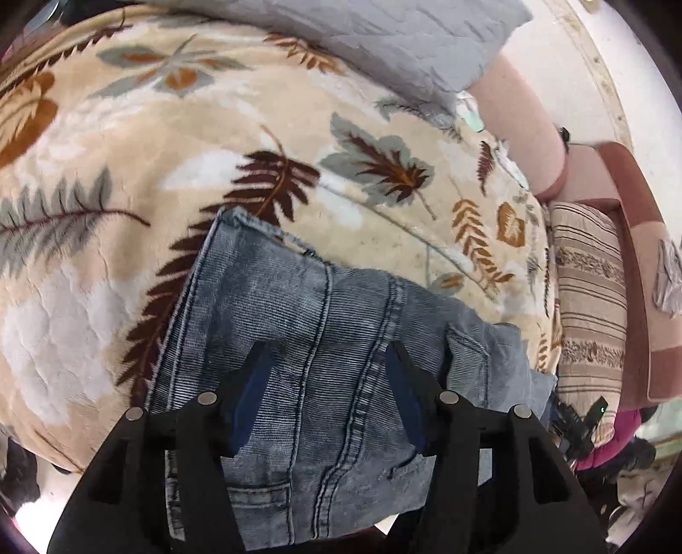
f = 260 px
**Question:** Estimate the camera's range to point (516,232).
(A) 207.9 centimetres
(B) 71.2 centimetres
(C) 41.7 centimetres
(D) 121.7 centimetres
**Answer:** C

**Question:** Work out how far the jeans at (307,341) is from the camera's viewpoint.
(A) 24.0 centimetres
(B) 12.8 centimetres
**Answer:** B

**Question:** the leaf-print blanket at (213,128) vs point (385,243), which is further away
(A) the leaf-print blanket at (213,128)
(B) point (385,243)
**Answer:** B

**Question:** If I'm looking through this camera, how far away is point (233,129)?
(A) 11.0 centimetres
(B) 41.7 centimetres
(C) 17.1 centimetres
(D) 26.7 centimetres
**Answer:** C

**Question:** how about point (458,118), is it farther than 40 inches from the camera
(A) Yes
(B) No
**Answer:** B

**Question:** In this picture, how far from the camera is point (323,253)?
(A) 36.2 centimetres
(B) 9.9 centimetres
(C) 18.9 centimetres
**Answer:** C

